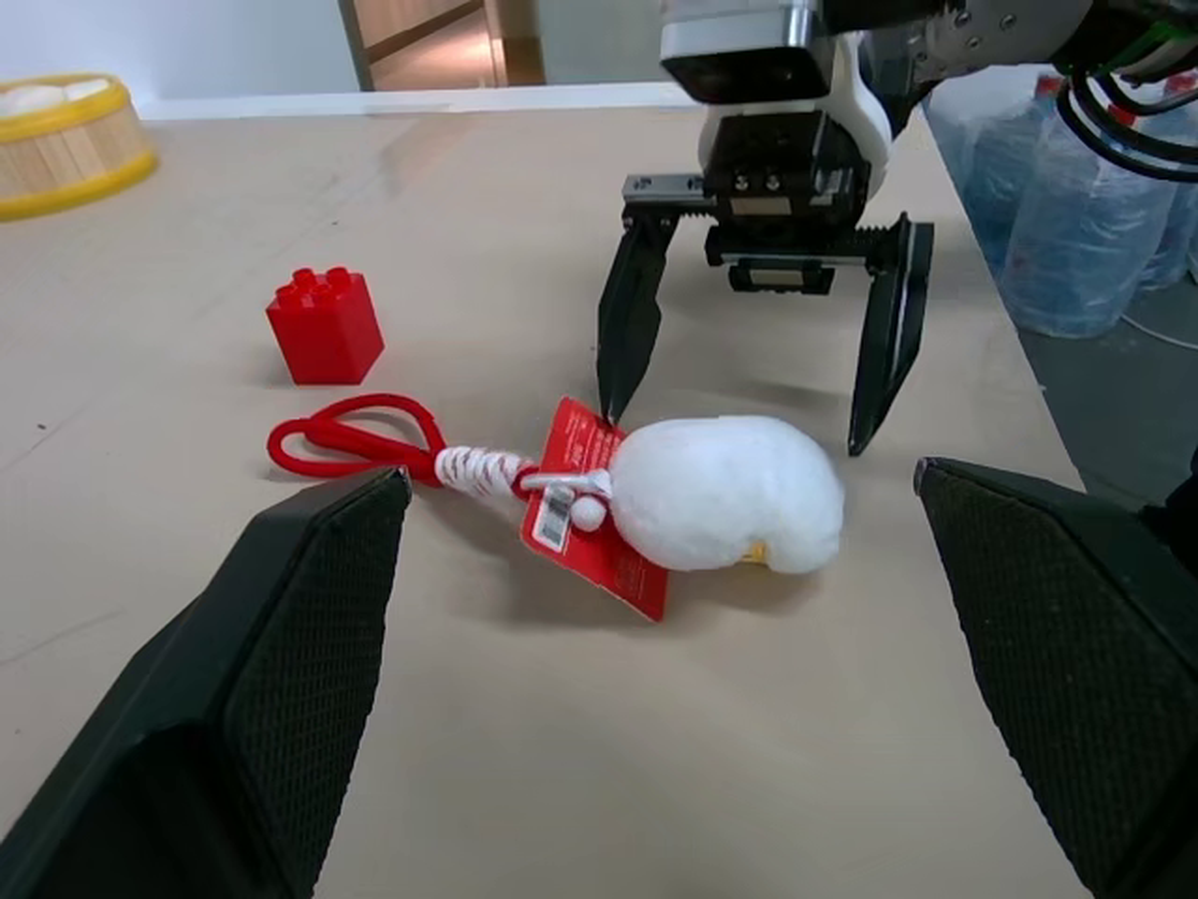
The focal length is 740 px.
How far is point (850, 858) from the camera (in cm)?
15.1
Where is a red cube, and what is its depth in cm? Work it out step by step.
Position in the image: (322, 323)
Opposite edges: (307, 269), (343, 385)
Apparent size = √((343 − 307)² + (385 − 269)²) = 121 px
True size ≈ 4.9 cm
Depth = focal length × true size / apparent size = 740 × 4.9 / 121 = 30.0 cm
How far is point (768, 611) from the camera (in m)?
0.206
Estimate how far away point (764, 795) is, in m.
0.165
